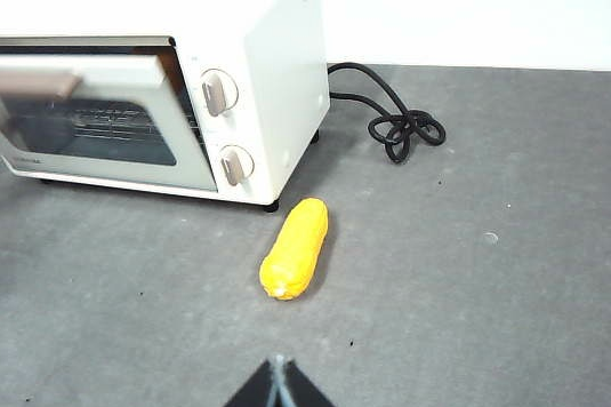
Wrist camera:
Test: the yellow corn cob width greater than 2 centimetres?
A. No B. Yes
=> B.
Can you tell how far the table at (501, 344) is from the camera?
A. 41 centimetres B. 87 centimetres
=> A.
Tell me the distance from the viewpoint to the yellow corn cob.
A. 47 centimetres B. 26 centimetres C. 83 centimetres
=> A.
